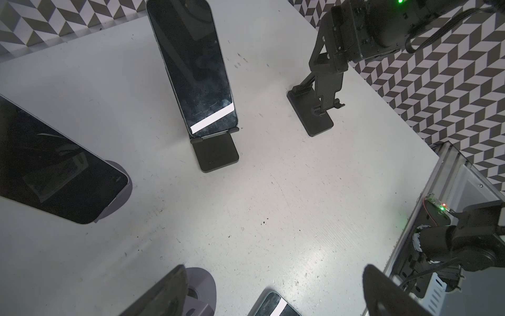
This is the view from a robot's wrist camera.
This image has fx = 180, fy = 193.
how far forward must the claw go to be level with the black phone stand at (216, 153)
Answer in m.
0.239

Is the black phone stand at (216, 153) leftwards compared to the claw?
Yep.

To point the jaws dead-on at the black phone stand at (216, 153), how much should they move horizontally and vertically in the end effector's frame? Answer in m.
0.094 left / 0.034 down

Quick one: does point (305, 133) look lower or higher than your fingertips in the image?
Higher.

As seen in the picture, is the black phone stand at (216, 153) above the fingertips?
Yep.

